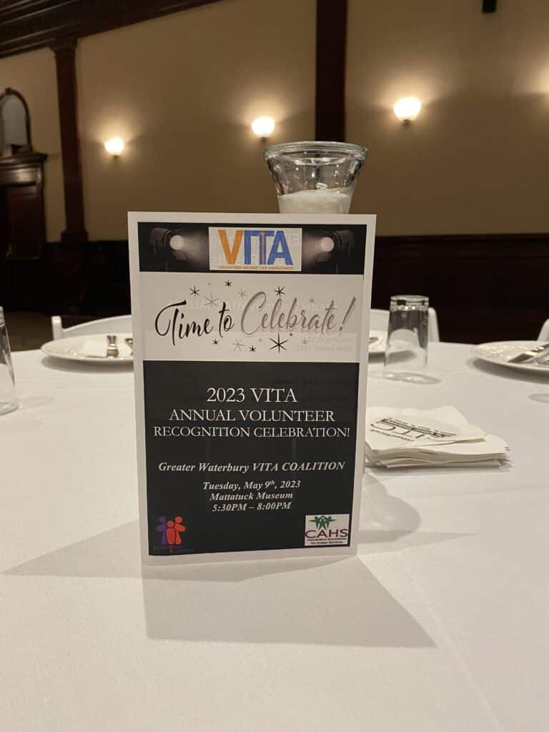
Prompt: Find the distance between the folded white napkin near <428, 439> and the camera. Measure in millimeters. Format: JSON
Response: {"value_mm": 710}

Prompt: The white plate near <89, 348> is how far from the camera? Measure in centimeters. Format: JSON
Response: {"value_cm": 112.5}

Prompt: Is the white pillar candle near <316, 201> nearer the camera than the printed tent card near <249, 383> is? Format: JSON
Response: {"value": false}

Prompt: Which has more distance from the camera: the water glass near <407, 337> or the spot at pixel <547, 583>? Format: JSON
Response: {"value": "water glass near <407, 337>"}

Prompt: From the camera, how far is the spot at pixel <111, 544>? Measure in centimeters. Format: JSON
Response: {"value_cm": 55.3}

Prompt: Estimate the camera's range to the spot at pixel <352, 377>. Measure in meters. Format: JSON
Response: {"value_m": 0.521}

